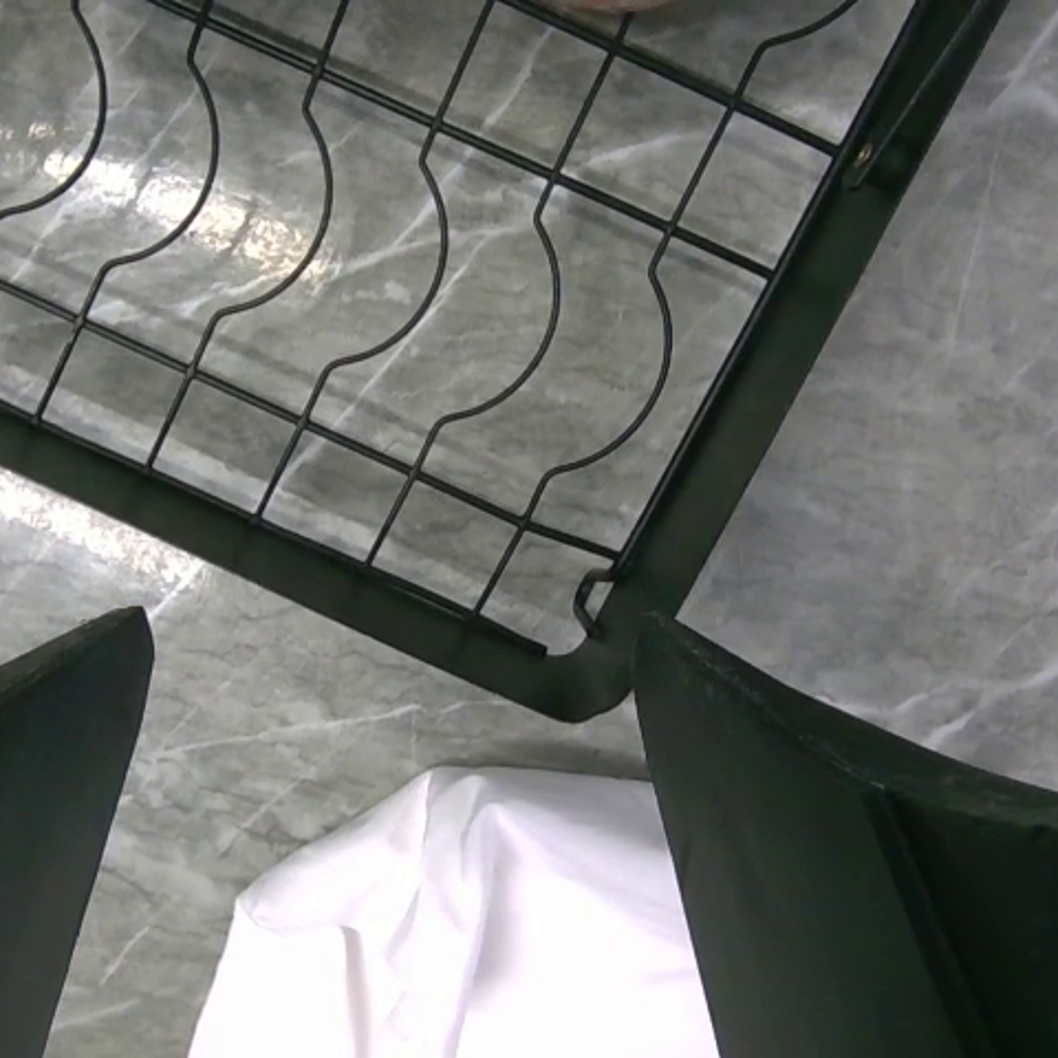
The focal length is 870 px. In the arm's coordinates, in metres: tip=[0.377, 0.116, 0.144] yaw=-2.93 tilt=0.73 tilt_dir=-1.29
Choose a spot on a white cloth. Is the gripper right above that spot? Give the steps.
White cloth: at (494, 915)
Spot straight below the gripper: (429, 523)
Offset right in the image ≈ 0.023 m
Offset up in the image ≈ -0.123 m
Image right, in the arm's axes = (cos(yaw), sin(yaw)) = (cos(-2.93), sin(-2.93)) = (-0.978, -0.210)
Image up, in the arm's axes = (-sin(yaw), cos(yaw)) = (0.210, -0.978)
Move = offset right × image right + offset up × image up = 0.023 × (-0.978, -0.210) + (-0.123) × (0.210, -0.978) = (-0.048, 0.115) m
Goal = tip + move = (0.377, 0.116) + (-0.048, 0.115) = (0.329, 0.231) m
Length of the move = √((-0.048)² + 0.115²) = 0.125 m
Lined up (within 0.02 m)? 0.125 ≥ 0.02, so no
